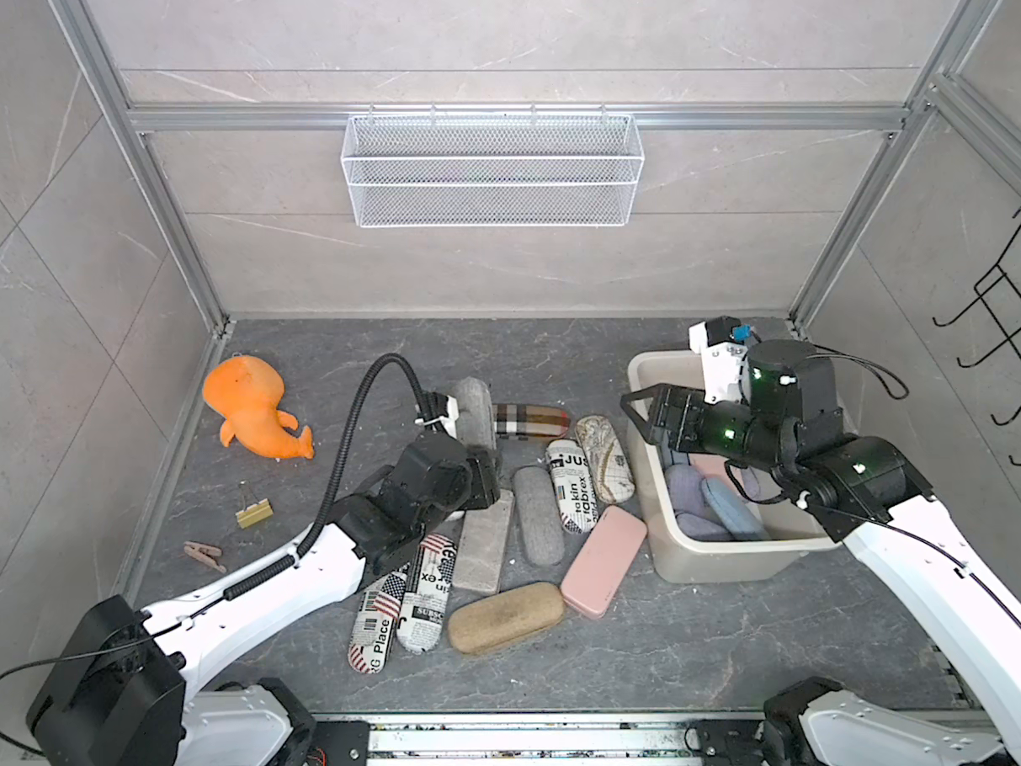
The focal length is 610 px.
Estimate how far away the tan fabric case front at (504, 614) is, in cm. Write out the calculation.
Edges: (447, 632), (561, 595)
Real size ≈ 16.4 cm
Size in pixels = √((561 − 447)² + (632 − 595)²) = 120 px
Distance from the camera = focal length × real size / size in pixels = 610 × 16.4 / 120 = 83.4 cm
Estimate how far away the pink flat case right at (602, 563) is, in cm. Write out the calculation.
Edges: (576, 615), (627, 511)
Real size ≈ 17.4 cm
Size in pixels = √((627 − 576)² + (615 − 511)²) = 116 px
Distance from the camera = focal length × real size / size in pixels = 610 × 17.4 / 116 = 91.5 cm
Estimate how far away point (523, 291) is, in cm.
122.0
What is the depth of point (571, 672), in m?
0.817
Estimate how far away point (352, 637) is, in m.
0.826
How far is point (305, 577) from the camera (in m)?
0.523
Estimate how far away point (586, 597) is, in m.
0.851
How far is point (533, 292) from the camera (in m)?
1.226
